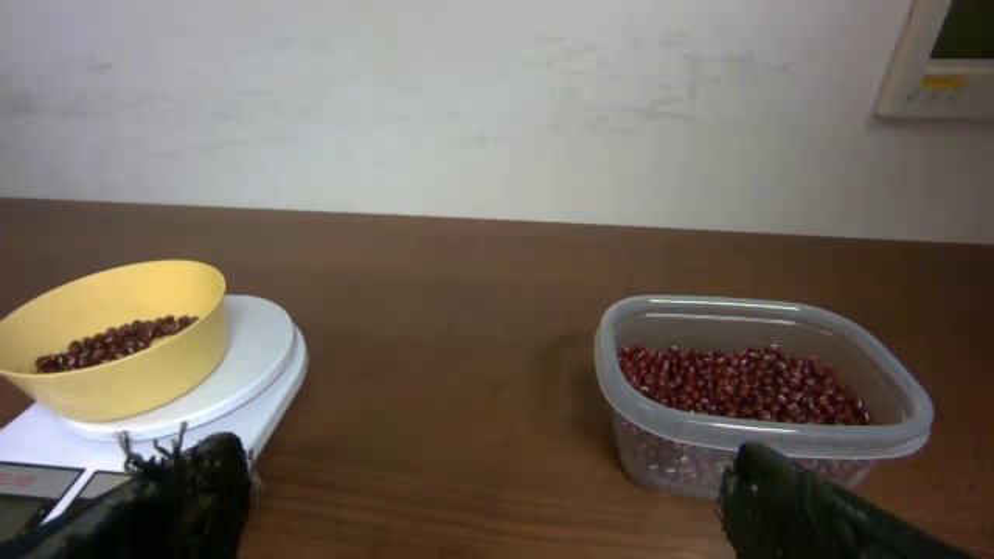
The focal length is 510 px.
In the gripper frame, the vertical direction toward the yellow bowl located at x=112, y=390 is down.
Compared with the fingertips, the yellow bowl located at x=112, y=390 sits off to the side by 201 mm left.
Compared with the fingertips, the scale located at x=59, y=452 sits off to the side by 243 mm left.
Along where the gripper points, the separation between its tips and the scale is 140 mm.
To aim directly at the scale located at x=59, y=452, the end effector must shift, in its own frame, down.
